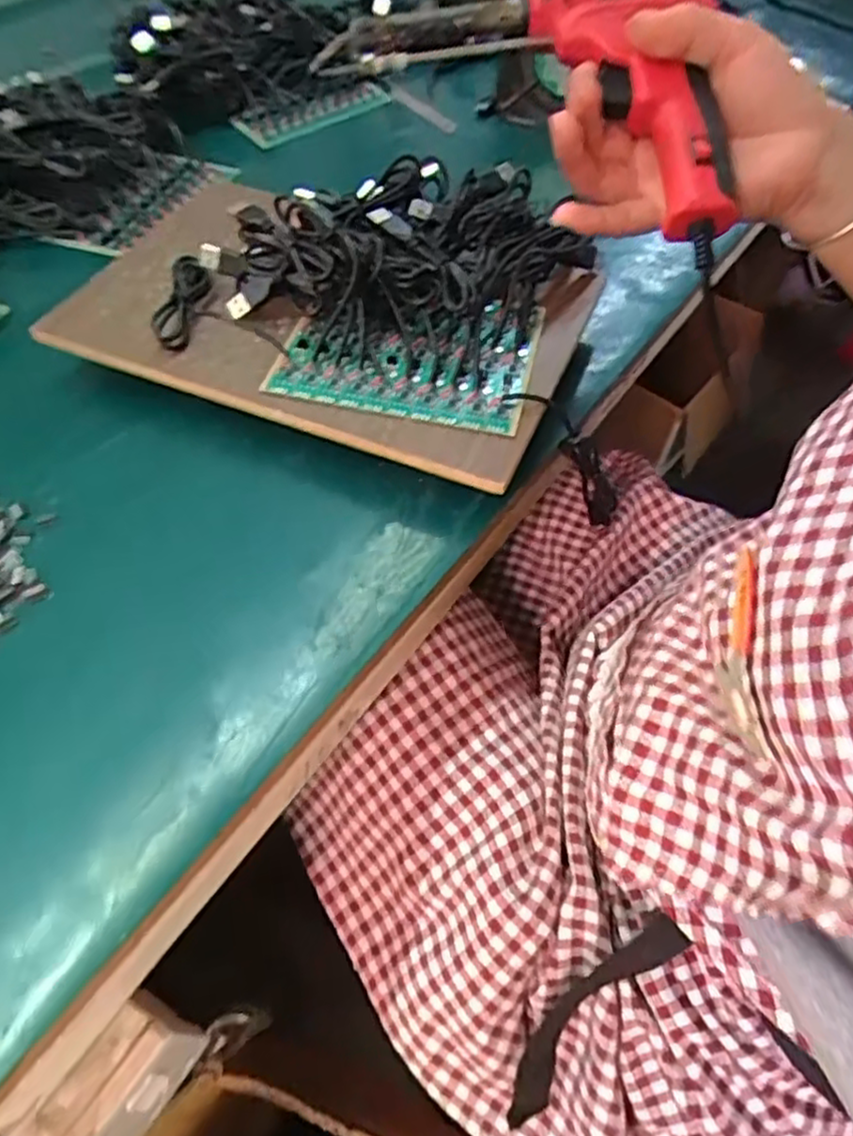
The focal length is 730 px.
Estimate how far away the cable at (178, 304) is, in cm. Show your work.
Edges: (198, 258), (163, 349)
True span ≈ 5.8 cm
Apparent span = √((198 − 163)² + (349 − 258)²) = 97 px
Depth = focal length × true span ÷ apparent span = 730 × 5.8 ÷ 97 = 43.6 cm
